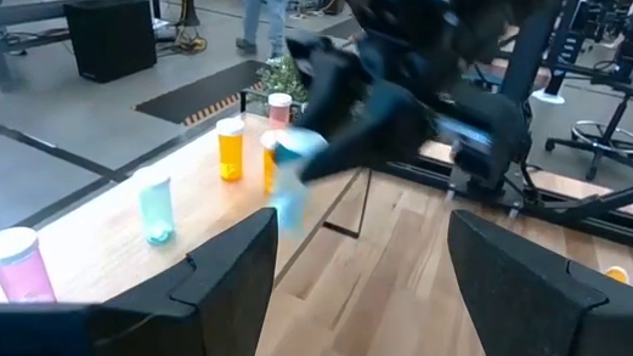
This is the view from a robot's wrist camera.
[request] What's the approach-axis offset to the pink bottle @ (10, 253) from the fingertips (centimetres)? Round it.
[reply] 9 centimetres
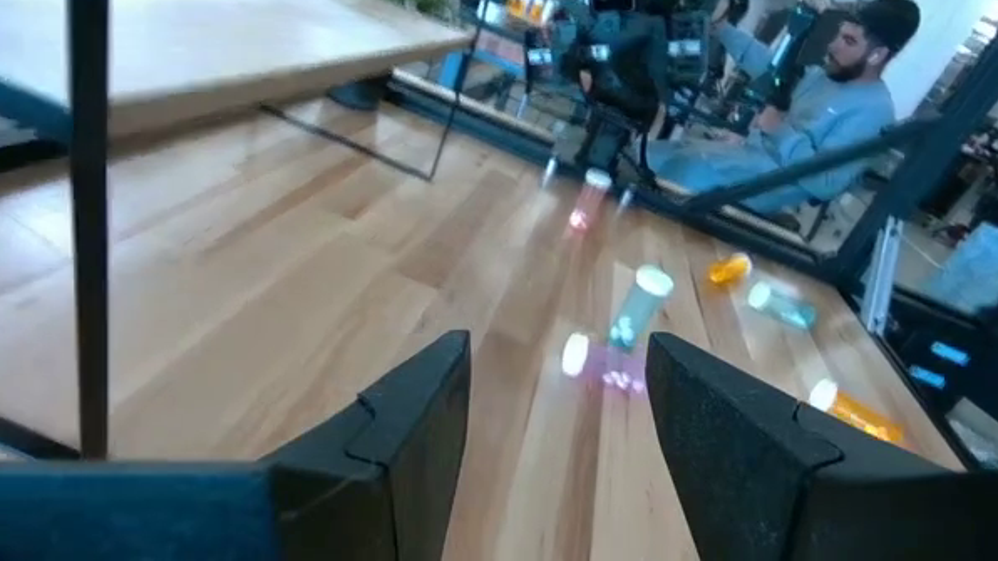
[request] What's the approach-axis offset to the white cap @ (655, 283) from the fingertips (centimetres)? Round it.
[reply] 26 centimetres
